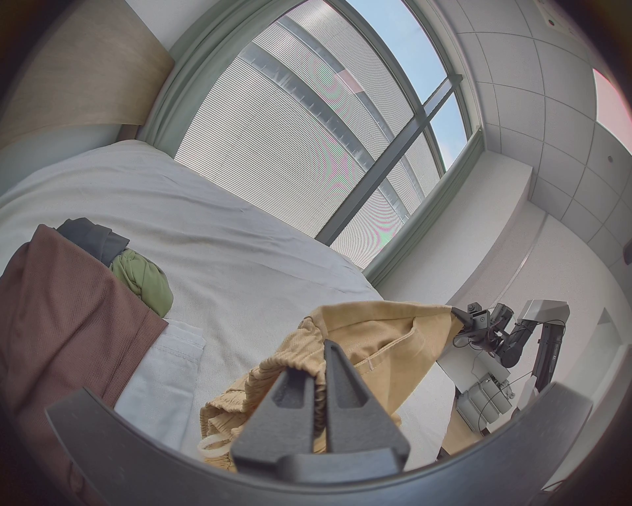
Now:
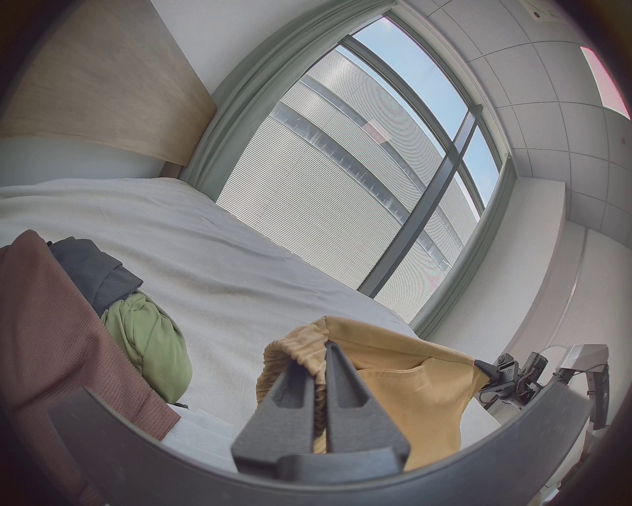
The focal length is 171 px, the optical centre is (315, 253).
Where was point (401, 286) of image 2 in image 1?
[358, 234]
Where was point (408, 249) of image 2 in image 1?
[366, 200]
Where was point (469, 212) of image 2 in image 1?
[431, 172]
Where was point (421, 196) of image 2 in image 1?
[385, 150]
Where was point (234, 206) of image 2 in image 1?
[194, 157]
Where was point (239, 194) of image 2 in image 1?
[198, 145]
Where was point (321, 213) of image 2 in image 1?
[281, 162]
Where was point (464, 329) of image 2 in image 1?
[414, 278]
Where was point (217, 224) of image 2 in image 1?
[179, 179]
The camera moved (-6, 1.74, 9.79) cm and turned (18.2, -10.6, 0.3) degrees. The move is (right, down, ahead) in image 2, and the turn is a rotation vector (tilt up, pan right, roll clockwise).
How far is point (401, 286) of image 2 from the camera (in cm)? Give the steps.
In image 1: (358, 234)
Lens distortion: too large to triangulate
Depth by eye: about 145.3 cm
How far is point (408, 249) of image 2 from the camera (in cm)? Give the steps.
In image 1: (366, 200)
Lens distortion: too large to triangulate
Depth by eye: about 133.0 cm
